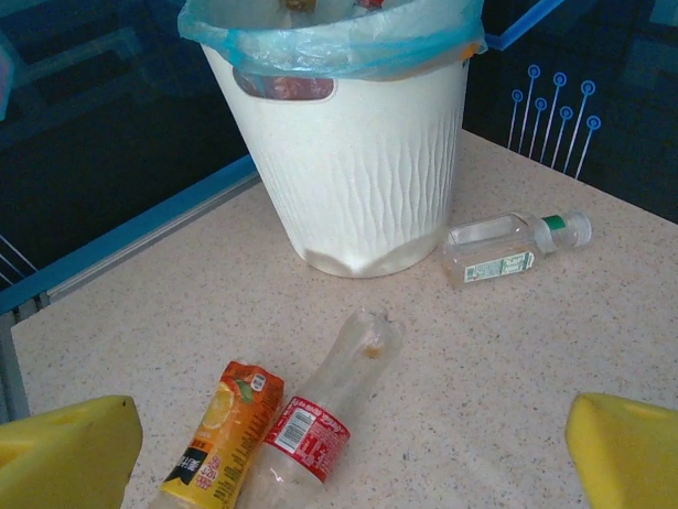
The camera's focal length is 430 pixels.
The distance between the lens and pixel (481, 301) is forty-eight centimetres.
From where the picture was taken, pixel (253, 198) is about sixty-seven centimetres away.
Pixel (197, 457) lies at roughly thirty-five centimetres from the camera.
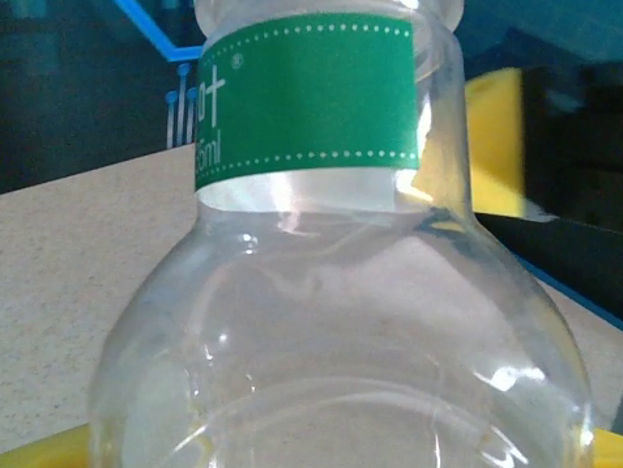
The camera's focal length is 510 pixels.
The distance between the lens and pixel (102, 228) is sixty-three centimetres.
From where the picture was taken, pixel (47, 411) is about forty-three centimetres away.
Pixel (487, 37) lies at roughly seventy-two centimetres from the camera.
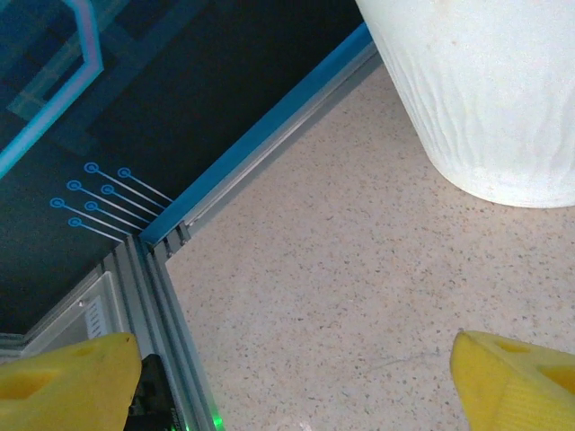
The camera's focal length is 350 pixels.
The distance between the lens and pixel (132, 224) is fifty-eight centimetres.
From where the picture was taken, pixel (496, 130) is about twenty-two centimetres away.
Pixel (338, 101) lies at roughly forty-nine centimetres from the camera.
